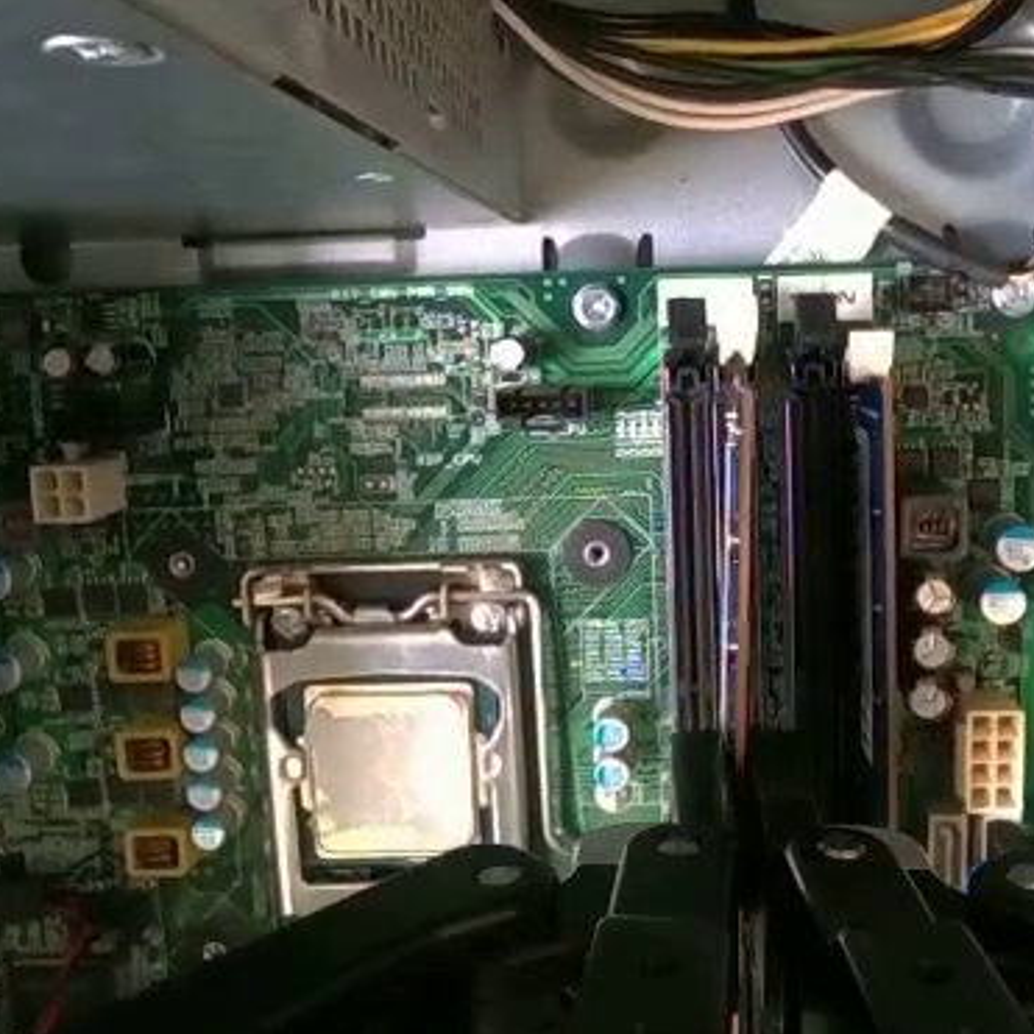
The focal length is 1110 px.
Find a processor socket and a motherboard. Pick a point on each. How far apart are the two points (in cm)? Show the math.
Processor socket: pixel (391, 790), depth ~ 19.7 cm
Motherboard: pixel (188, 608), depth ~ 19.8 cm
Offset in the image plane ~ 4.9 cm
Depth offset = 19.8 - 19.7 = 0.1 cm
Total distance = sqrt(offset in the image plane**2 + depth offset**2) = sqrt(4.9**2 + 0.1**2) = 4.9 cm
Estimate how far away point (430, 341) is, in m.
0.193
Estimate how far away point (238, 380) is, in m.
0.194
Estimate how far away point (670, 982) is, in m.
0.084
